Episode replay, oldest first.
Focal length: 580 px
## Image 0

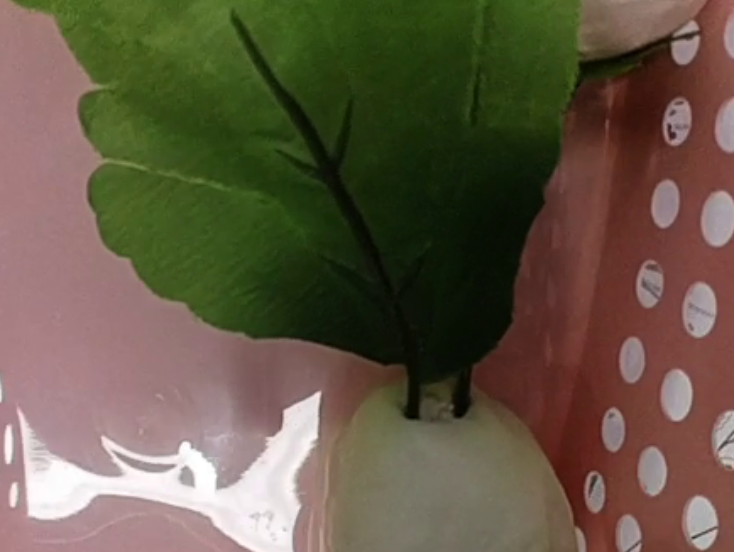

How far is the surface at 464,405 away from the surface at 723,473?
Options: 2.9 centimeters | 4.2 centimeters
4.2 centimeters
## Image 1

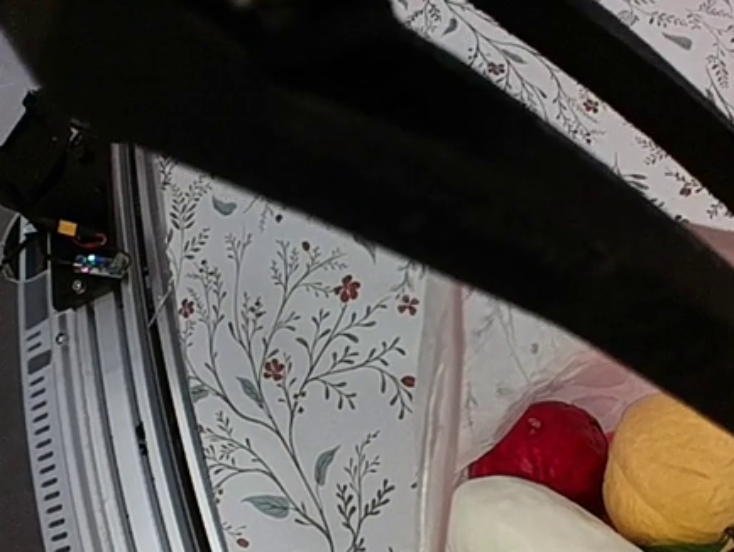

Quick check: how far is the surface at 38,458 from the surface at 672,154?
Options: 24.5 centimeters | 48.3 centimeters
48.3 centimeters
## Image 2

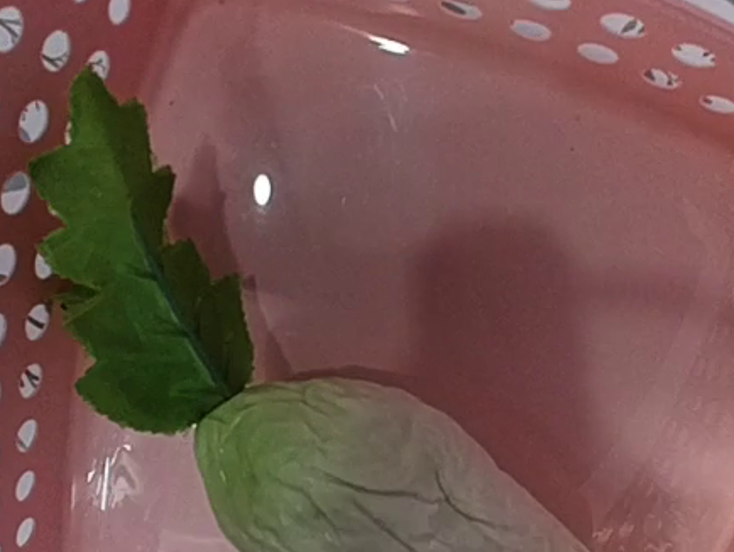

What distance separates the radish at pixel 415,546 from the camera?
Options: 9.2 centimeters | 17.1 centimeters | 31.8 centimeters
9.2 centimeters
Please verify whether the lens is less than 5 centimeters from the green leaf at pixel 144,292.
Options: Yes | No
No
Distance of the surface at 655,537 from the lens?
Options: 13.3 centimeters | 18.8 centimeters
13.3 centimeters
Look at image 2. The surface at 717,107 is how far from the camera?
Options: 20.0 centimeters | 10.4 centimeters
10.4 centimeters
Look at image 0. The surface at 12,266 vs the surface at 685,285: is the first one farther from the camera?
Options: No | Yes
Yes
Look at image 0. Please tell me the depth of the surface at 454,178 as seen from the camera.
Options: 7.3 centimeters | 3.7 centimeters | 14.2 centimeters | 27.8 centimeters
7.3 centimeters
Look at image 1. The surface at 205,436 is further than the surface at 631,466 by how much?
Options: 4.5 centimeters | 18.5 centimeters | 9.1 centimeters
18.5 centimeters
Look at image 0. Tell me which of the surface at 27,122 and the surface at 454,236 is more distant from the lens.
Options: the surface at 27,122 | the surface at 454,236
the surface at 27,122
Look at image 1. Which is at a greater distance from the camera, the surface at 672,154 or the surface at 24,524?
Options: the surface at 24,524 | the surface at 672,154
the surface at 24,524
